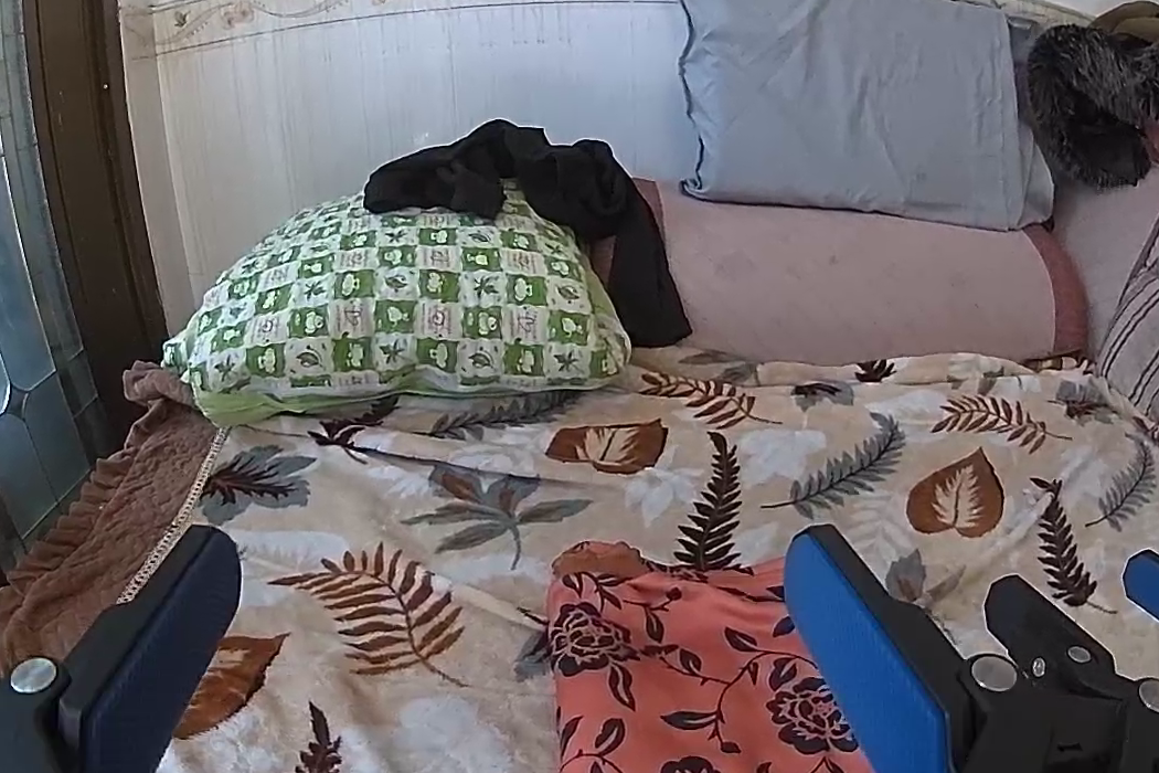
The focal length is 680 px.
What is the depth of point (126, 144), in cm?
107.8
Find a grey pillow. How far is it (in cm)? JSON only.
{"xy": [826, 91], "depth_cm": 87.1}
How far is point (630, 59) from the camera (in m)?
1.016
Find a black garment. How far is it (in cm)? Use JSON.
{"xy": [574, 186], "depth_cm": 87.0}
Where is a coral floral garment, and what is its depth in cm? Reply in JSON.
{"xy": [709, 754], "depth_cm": 32.7}
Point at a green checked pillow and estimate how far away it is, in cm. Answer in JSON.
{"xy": [347, 305], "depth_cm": 72.5}
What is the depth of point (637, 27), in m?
0.993
